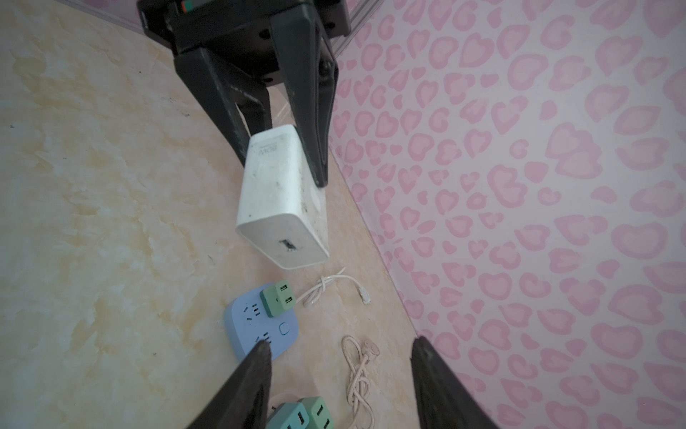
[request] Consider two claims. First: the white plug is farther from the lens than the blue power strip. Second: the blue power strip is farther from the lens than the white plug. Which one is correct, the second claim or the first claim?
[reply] The second claim
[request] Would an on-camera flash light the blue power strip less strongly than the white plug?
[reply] Yes
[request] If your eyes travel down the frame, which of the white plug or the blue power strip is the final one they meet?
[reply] The blue power strip
